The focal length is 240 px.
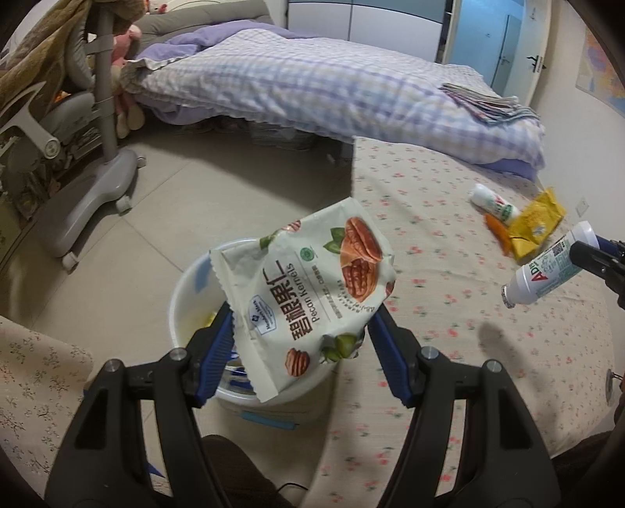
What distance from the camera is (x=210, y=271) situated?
0.907ft

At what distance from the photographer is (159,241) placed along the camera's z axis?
0.65 meters

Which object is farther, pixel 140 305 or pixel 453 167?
pixel 140 305

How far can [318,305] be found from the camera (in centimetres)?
10.7

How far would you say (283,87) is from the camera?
1.821 feet

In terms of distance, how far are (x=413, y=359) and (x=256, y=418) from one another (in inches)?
13.52

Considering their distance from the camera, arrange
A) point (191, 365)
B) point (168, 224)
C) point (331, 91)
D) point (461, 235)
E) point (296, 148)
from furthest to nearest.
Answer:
1. point (296, 148)
2. point (168, 224)
3. point (331, 91)
4. point (461, 235)
5. point (191, 365)

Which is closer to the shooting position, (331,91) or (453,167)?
(453,167)

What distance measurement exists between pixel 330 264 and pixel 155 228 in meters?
0.76

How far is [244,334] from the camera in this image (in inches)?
4.16

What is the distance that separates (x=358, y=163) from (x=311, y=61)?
39.8 centimetres

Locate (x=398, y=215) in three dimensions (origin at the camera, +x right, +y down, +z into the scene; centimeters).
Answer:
(12.9, -4.1, 30.9)

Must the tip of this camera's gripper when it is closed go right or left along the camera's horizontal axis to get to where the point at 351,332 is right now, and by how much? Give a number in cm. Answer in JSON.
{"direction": "right", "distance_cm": 2.1}

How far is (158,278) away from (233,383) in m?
0.46

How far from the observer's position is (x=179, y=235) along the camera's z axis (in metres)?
0.67

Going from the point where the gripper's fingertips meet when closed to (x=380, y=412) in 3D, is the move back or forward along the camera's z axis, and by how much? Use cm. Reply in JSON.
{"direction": "forward", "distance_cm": 3.7}

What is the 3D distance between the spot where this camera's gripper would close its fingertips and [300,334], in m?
0.03

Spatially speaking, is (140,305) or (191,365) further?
(140,305)

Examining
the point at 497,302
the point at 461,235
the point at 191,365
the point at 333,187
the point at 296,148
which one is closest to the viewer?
the point at 191,365

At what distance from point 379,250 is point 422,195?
27.0 centimetres

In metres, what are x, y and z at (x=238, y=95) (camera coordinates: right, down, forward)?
(-0.204, -0.473, 0.628)

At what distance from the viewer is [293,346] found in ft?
0.32

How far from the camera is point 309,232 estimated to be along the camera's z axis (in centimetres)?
11.8

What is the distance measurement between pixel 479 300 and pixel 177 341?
0.34 meters

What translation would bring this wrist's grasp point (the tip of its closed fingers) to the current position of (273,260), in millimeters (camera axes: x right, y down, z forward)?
(-14, -28, -19)

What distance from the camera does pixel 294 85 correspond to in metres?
0.54

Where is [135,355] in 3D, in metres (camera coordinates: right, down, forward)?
(-0.413, 0.269, 0.440)
